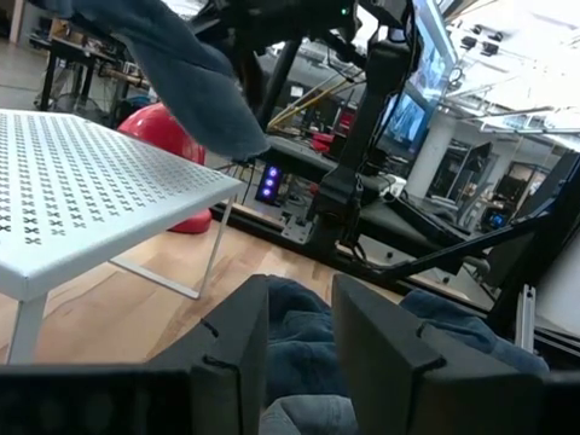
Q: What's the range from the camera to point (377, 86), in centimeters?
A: 67.3 centimeters from the camera.
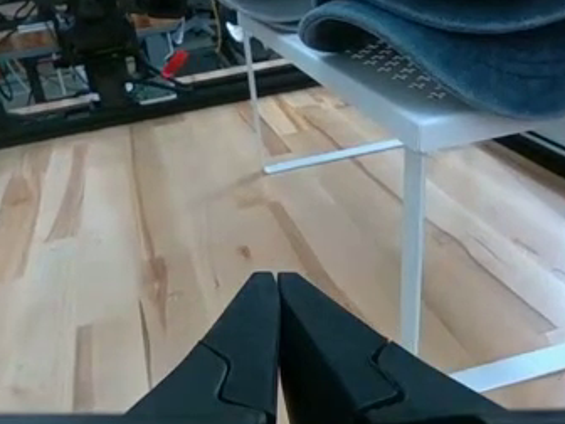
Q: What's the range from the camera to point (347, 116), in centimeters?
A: 67.3 centimeters from the camera.
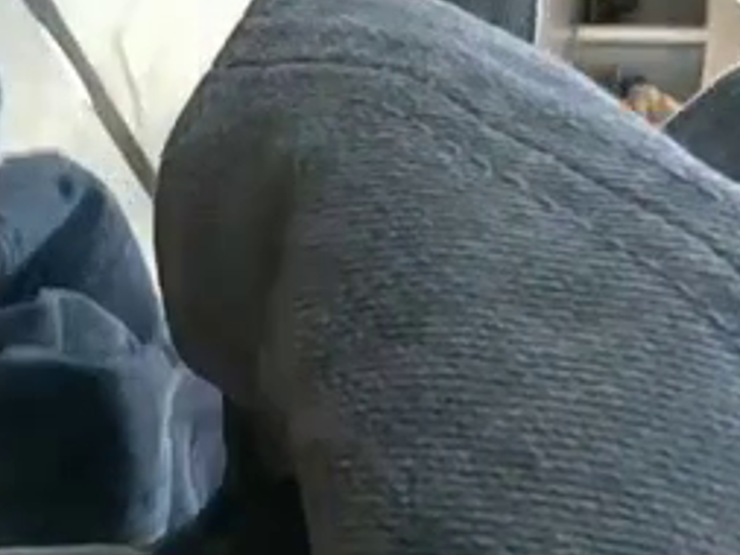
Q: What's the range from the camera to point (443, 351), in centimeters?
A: 8.1 centimeters from the camera.
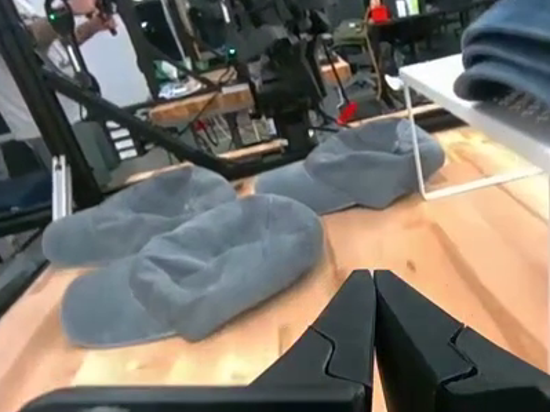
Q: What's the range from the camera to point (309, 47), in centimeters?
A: 57.0 centimeters from the camera.
